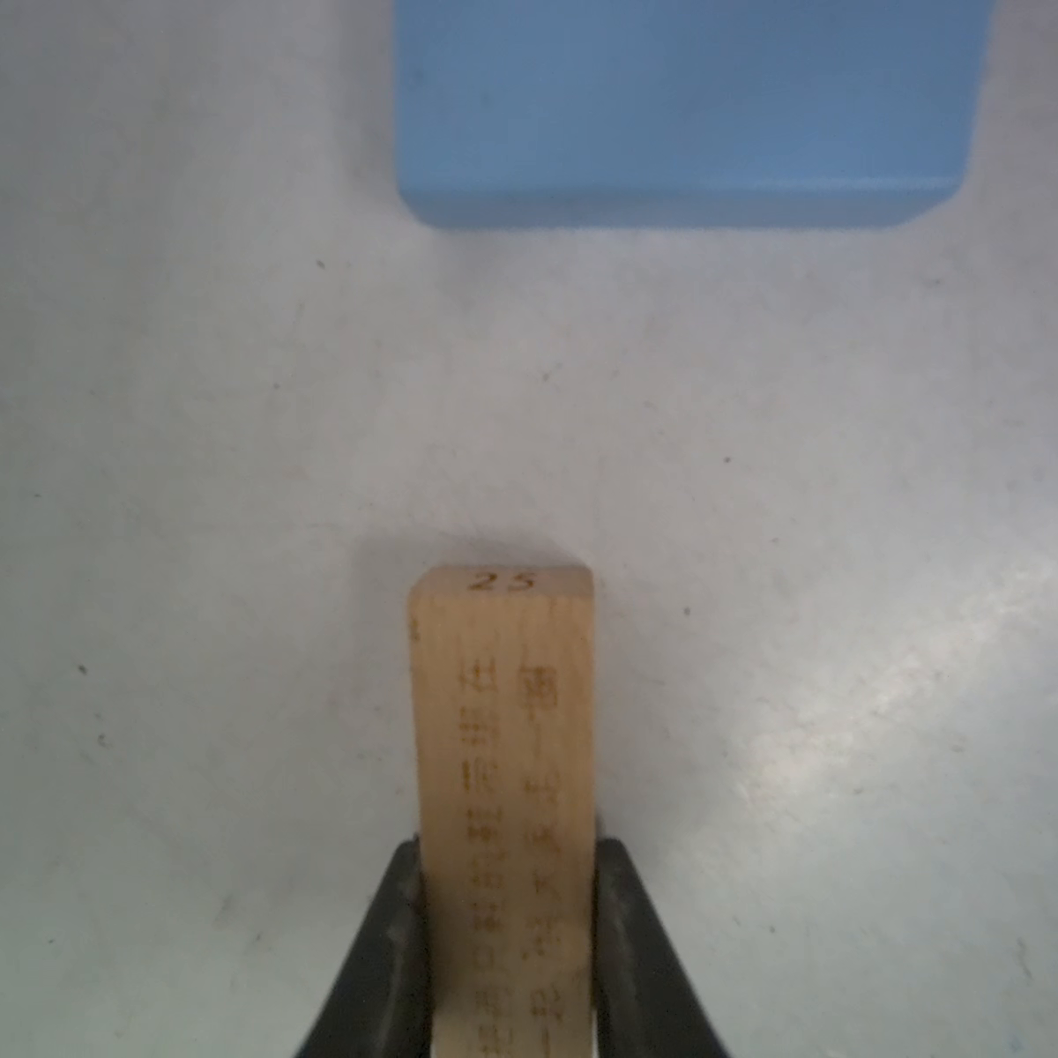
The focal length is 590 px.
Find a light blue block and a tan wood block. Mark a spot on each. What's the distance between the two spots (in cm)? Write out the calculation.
Light blue block: at (688, 111), depth ≈ 6.0 cm
Tan wood block: at (504, 715), depth ≈ 7.5 cm
Gap in the image plane ≈ 6.5 cm
Depth gap = 7.5 - 6.0 = 1.5 cm
Straight-line distance = √(gap in the image plane² + depth gap²) = √(6.5² + 1.5²) = 6.7 cm
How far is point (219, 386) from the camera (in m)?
0.084
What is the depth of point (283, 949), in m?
0.103
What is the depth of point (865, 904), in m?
0.091
